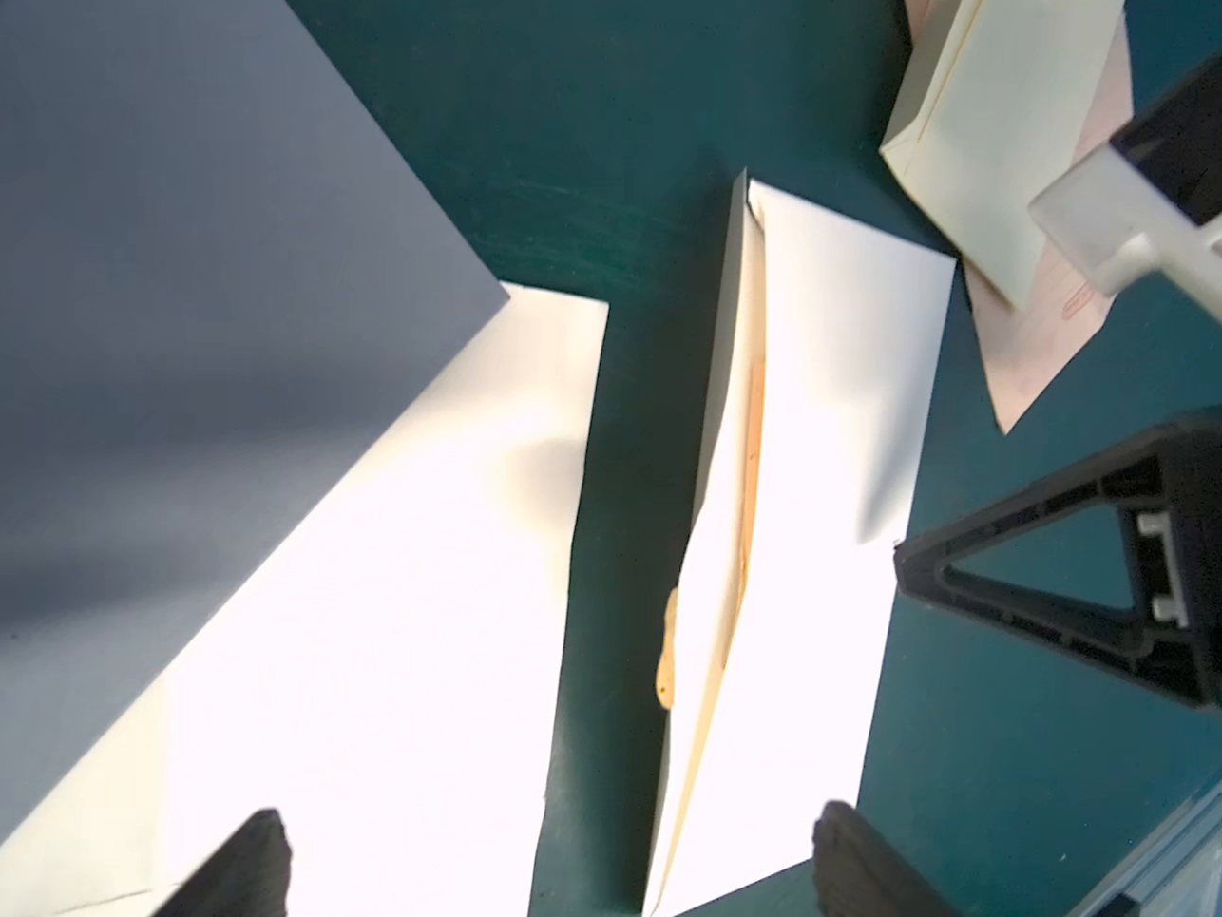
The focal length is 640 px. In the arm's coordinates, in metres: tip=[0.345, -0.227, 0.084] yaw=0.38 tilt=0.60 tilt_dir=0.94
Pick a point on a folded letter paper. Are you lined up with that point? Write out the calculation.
Folded letter paper: pixel (806, 477)
Where the gripper would land, going straight down: (408, 631)
Error right in the image ≈ 0.137 m
Error up in the image ≈ 0.020 m
Image right, in the arm's axes = (cos(yaw), sin(yaw)) = (cos(0.38), sin(0.38)) = (0.929, 0.371)
Image up, in the arm's axes = (-sin(yaw), cos(yaw)) = (-0.371, 0.929)
Move = error right · image right + error up · image up = 0.137 · (0.929, 0.371) + 0.020 · (-0.371, 0.929) = (0.120, 0.069) m
New position = tip + move = (0.345, -0.227) + (0.120, 0.069) = (0.465, -0.158) m
Distance to move = √(0.120² + 0.069²) = 0.138 m
Lined up (within 0.02 m)? 0.138 ≥ 0.02, so no
